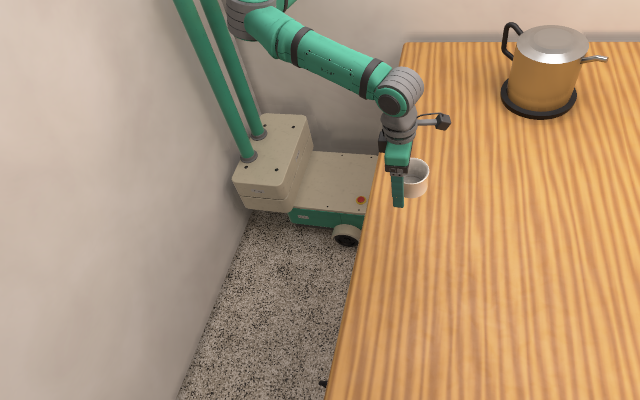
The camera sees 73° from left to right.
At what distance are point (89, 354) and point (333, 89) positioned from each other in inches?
56.76

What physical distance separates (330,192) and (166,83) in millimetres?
848

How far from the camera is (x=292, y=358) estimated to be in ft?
5.873

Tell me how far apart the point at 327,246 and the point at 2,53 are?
1.456 metres

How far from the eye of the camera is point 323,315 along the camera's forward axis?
1.881 meters

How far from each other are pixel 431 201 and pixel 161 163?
93.4 centimetres

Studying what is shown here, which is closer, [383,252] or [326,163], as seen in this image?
[383,252]

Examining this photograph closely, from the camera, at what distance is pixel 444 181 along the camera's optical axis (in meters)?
1.264

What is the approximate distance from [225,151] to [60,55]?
0.904 metres

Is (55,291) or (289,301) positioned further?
(289,301)

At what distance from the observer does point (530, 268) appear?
1.062 metres

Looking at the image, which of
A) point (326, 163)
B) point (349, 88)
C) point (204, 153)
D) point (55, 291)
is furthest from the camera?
point (326, 163)

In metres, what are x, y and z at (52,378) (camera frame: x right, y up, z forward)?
(-0.722, -0.482, 1.173)

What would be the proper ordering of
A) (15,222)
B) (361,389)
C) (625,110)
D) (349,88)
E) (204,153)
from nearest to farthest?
(349,88)
(361,389)
(15,222)
(625,110)
(204,153)

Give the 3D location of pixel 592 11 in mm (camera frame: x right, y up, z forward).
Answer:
(934, 646, 1490)

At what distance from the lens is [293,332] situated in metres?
1.857

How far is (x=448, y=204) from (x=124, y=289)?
3.448 ft

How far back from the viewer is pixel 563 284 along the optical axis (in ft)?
3.364

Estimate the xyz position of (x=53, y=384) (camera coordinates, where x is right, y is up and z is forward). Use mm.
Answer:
(-723, -500, 1178)

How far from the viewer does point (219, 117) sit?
1.883m

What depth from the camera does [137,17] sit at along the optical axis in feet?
4.424

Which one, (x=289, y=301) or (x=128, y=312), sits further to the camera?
(x=289, y=301)

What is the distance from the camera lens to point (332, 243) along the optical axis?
209.6 cm
